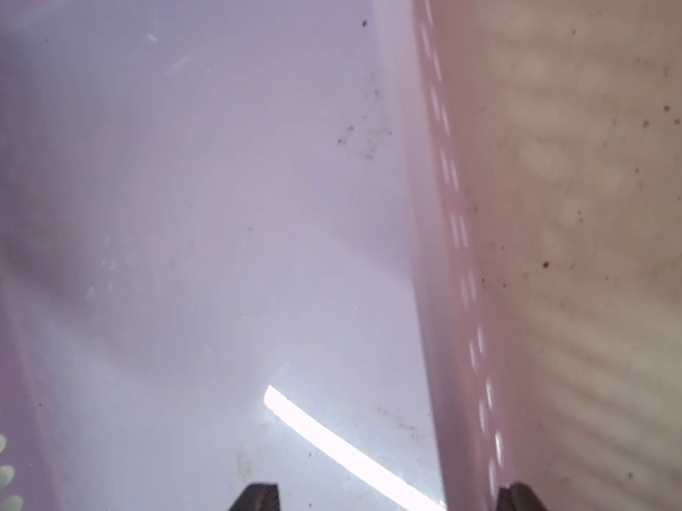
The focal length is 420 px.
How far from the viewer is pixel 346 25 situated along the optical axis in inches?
6.03

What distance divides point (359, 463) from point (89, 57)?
198mm

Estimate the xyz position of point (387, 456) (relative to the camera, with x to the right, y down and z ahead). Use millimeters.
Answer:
(20, 76, 167)

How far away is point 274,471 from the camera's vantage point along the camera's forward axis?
0.620 feet

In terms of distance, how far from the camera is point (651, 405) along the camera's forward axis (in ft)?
0.426

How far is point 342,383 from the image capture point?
0.171 m

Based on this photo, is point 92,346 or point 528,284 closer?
point 528,284

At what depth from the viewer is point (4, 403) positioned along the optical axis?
233 mm

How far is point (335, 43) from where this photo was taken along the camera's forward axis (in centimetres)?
15.5

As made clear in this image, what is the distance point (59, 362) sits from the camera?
0.231m

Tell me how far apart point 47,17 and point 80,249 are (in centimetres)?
9.5

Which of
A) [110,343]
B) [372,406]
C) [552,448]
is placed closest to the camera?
[552,448]

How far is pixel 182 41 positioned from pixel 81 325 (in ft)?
0.441

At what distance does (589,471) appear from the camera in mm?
140

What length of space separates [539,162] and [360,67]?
7.1 centimetres

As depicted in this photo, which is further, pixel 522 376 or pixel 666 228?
pixel 522 376

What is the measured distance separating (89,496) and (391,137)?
232 millimetres

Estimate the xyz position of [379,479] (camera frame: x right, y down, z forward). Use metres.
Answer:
(0.017, 0.086, 0.170)

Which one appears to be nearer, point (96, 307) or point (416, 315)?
point (416, 315)

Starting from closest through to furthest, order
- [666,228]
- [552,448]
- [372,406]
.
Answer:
[666,228] < [552,448] < [372,406]

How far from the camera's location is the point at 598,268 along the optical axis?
0.133 metres

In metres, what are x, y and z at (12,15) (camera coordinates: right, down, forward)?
(-0.140, -0.097, 0.206)

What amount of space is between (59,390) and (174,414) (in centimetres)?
7.1
